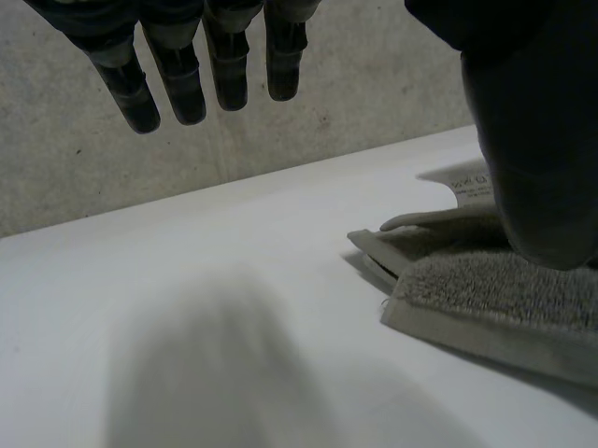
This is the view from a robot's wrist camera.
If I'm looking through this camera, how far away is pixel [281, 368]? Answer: 0.209 meters
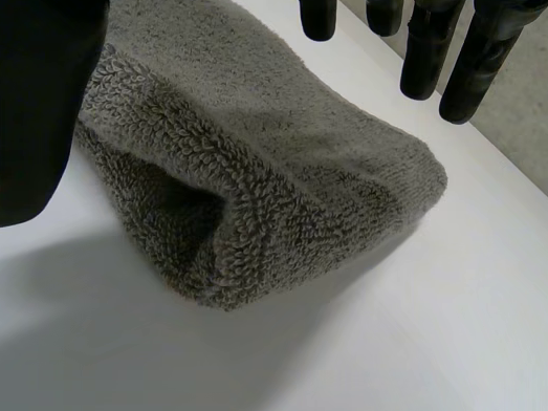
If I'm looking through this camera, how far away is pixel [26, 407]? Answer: 0.152 meters
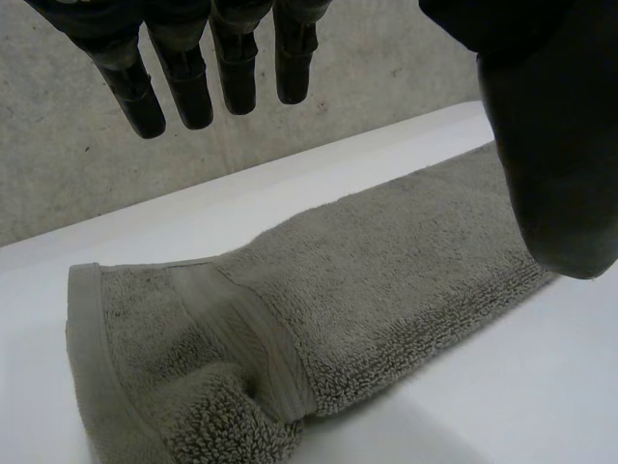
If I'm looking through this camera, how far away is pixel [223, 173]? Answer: 0.679 meters
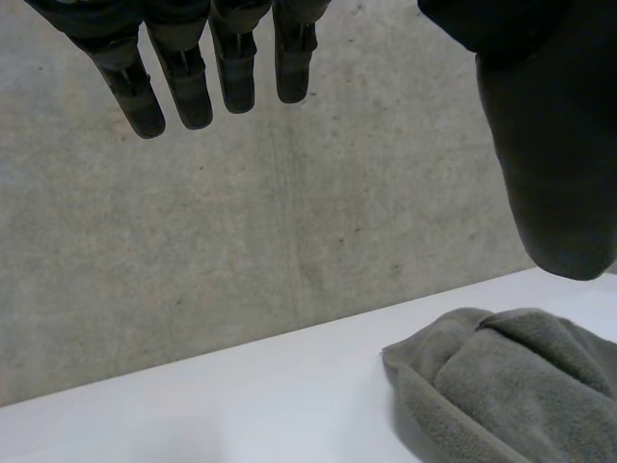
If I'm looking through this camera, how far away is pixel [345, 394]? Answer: 0.499 meters
